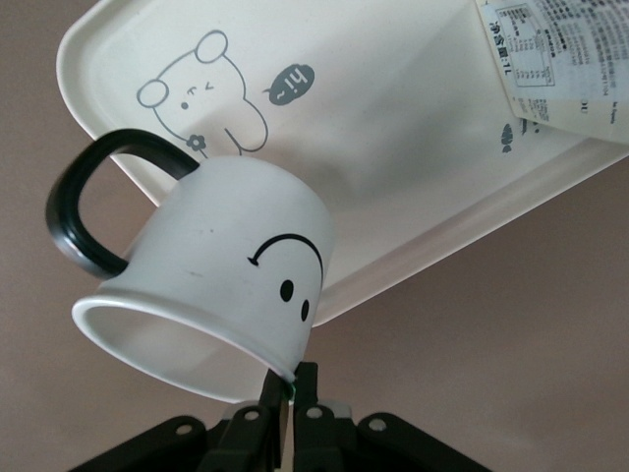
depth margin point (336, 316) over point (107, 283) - 143 mm
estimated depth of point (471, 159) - 230 mm
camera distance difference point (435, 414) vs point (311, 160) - 112 mm
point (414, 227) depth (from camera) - 249 mm
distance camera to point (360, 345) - 297 mm
